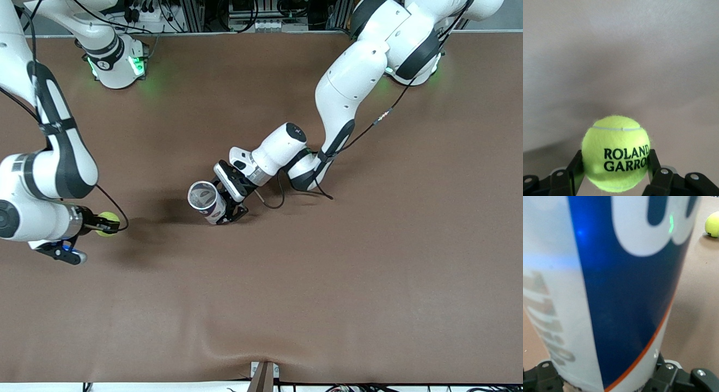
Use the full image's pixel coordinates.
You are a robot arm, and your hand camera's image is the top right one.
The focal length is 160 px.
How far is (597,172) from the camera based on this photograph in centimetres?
12.5

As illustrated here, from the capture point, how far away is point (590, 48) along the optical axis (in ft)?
0.77

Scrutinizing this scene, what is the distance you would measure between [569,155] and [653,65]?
22.9cm

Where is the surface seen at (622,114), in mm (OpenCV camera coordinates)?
(3, 29, 274)

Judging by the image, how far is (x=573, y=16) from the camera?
0.717 feet

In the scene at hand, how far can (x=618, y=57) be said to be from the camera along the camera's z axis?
0.24 m

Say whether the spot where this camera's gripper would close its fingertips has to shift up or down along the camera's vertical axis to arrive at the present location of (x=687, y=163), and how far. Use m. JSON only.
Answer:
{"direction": "down", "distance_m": 0.073}

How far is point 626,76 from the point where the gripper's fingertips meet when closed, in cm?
12.7

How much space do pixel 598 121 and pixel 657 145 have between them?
187mm

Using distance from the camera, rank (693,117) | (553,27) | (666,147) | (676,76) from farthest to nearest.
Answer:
1. (666,147)
2. (693,117)
3. (676,76)
4. (553,27)

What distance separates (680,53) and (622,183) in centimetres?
19.5

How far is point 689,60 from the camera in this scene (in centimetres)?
23.7

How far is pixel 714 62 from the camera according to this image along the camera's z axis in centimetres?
23.8

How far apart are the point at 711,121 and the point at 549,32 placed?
0.30 m

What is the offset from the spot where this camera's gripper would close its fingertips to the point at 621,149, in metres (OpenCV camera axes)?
(0.005, -0.020, -0.042)

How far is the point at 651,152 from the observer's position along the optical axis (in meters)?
0.14

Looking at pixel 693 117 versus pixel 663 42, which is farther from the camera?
pixel 693 117

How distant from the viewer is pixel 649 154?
13.8 centimetres

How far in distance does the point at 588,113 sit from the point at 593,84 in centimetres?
5.3

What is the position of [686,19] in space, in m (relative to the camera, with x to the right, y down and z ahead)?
(0.091, -0.110, 0.216)

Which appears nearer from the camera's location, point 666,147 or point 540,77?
point 540,77

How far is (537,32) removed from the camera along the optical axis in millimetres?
227

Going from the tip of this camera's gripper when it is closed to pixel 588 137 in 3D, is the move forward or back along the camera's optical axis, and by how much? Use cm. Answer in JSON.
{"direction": "back", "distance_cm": 2.7}

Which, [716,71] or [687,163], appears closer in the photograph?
[716,71]

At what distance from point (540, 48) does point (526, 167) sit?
0.24 m

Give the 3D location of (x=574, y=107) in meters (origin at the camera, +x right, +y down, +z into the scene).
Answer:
(-0.078, 0.016, 0.270)

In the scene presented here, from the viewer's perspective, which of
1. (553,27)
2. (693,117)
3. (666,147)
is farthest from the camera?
(666,147)
